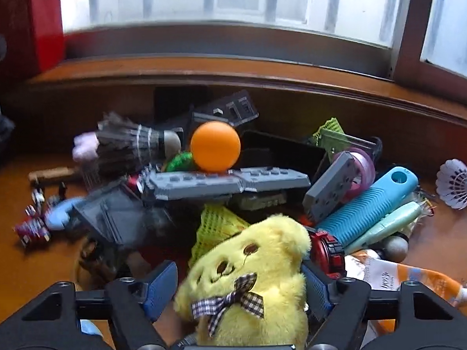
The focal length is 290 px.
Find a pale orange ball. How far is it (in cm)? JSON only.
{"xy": [215, 142], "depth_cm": 22.5}
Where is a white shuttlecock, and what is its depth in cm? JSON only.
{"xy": [457, 186], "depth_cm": 32.2}
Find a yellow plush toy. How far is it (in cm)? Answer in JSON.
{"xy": [244, 292], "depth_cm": 12.8}
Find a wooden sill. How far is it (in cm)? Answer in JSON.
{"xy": [148, 70], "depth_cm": 33.5}
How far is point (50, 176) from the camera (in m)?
0.30
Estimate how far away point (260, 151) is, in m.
0.27
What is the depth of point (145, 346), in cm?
6.2
